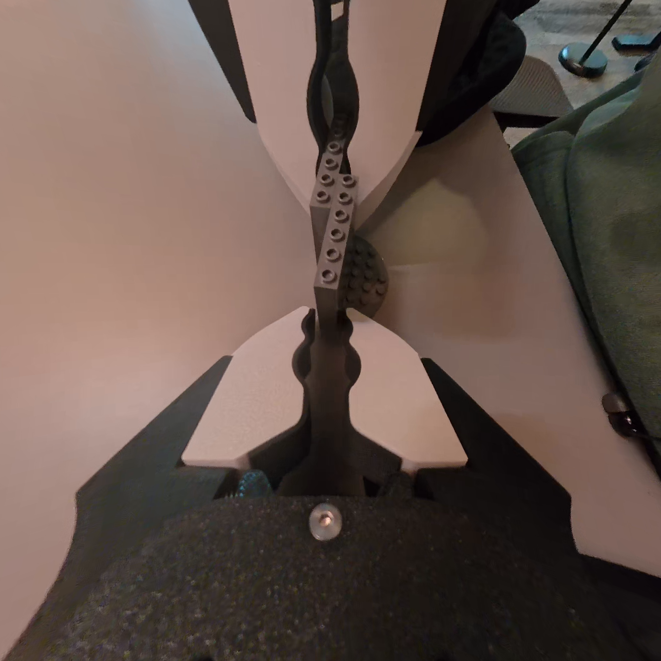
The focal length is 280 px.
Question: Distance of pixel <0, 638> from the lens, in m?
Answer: 0.104 metres

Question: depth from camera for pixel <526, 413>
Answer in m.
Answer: 0.147 metres

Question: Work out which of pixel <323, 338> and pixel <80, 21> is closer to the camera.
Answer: pixel <323, 338>

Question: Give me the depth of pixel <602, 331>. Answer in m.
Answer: 0.144 metres

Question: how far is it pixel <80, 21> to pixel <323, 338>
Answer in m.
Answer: 0.318 metres

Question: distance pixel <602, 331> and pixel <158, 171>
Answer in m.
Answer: 0.274 metres

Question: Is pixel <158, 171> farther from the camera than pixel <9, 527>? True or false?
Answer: true

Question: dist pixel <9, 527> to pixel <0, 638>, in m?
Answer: 0.037 metres

